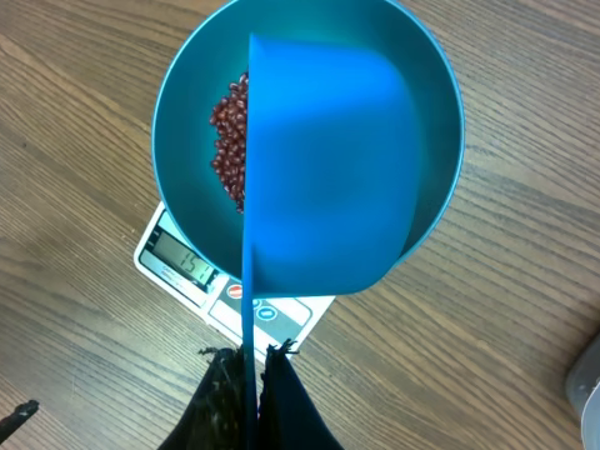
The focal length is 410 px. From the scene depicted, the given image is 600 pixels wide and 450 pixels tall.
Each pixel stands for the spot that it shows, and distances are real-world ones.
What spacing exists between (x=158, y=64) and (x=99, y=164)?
100mm

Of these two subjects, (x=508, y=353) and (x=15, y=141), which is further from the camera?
(x=15, y=141)

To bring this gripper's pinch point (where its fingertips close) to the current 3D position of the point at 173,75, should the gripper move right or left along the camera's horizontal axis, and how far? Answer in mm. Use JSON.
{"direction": "left", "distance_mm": 63}

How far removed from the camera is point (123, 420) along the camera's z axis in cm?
35.4

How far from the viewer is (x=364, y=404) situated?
1.069 feet

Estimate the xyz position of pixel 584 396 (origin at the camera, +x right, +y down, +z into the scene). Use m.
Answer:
(0.179, 0.109, 0.273)

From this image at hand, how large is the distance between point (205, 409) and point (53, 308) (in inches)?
14.33

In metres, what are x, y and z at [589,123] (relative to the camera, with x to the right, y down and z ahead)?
(0.196, -0.069, 0.293)

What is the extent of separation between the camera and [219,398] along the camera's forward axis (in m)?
0.067

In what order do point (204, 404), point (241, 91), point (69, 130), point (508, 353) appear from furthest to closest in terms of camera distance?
1. point (69, 130)
2. point (508, 353)
3. point (241, 91)
4. point (204, 404)

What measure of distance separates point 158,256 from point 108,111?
5.26 inches

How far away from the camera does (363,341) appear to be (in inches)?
12.68

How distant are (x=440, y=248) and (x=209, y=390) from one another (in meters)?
0.269

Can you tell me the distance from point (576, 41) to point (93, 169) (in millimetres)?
379

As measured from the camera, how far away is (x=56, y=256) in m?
0.350

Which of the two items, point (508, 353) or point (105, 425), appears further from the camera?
point (105, 425)

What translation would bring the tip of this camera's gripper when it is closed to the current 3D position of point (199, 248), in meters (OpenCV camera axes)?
(-0.049, -0.021, 0.134)

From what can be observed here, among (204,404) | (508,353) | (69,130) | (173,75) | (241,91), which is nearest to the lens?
(204,404)

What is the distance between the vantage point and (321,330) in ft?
1.068

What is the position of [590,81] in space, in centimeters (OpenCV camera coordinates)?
(19.6, -9.7, 29.1)

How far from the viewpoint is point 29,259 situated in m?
0.354

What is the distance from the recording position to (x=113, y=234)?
341 millimetres

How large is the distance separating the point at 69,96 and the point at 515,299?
395 mm

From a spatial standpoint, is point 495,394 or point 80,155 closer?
point 495,394

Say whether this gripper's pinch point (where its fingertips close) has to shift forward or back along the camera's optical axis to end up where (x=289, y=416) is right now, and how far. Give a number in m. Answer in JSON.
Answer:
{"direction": "back", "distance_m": 0.032}

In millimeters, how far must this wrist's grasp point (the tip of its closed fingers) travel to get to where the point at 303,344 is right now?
242

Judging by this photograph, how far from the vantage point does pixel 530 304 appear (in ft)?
1.002
